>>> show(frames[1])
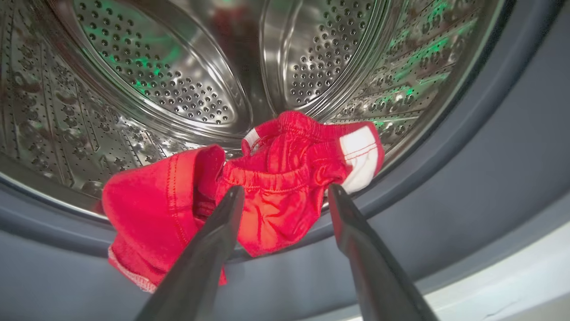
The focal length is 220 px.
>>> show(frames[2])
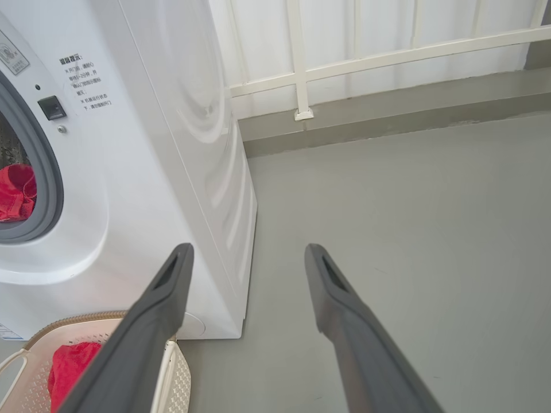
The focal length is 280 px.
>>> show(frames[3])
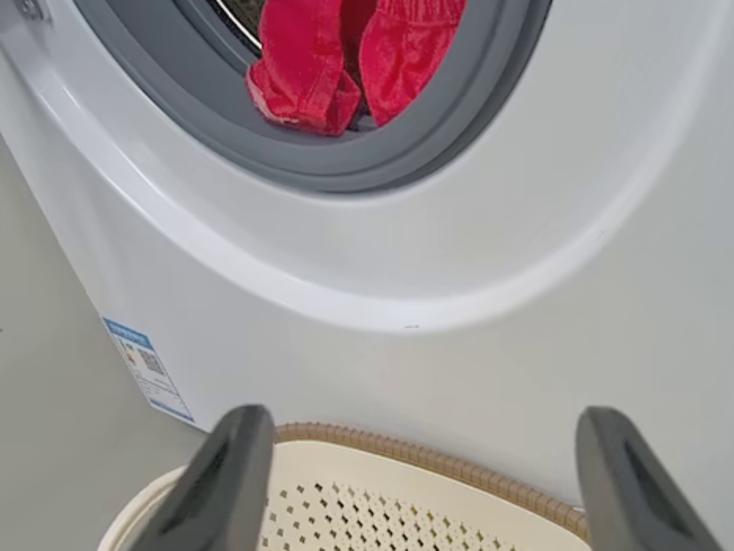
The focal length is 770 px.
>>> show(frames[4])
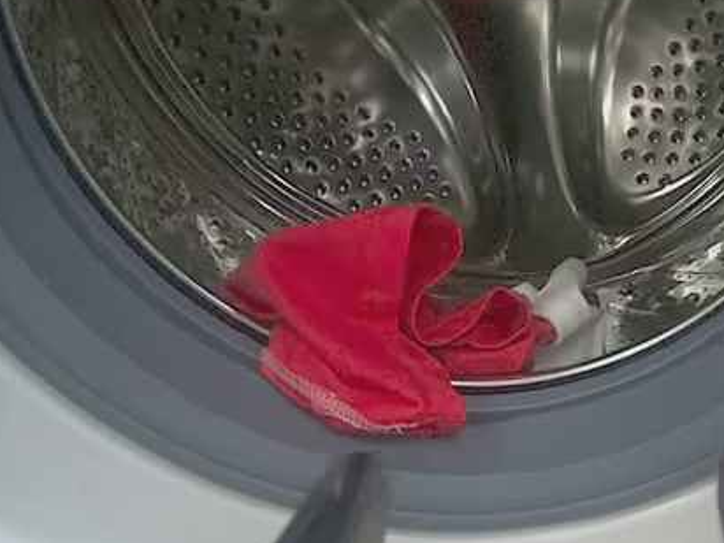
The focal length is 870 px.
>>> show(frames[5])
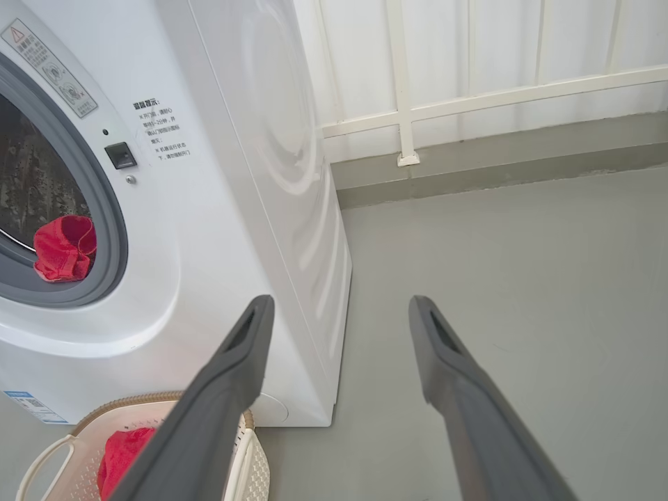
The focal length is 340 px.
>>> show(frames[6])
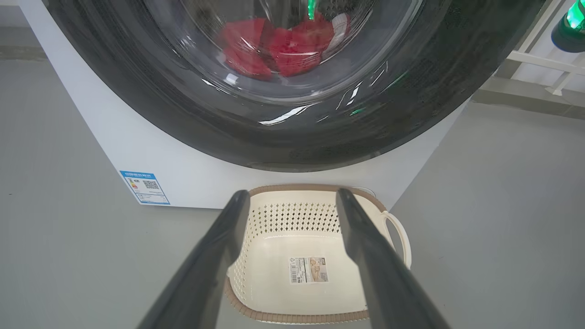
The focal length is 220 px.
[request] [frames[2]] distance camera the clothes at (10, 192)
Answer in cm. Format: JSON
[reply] {"answer_cm": 39.6}
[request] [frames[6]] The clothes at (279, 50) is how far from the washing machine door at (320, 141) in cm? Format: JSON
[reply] {"answer_cm": 15.9}
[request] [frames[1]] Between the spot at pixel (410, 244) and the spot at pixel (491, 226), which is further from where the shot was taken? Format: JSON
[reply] {"answer": "spot at pixel (410, 244)"}
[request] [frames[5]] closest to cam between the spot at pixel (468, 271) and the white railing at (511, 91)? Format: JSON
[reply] {"answer": "spot at pixel (468, 271)"}
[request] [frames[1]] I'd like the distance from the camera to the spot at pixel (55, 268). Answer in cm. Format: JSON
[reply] {"answer_cm": 13.2}
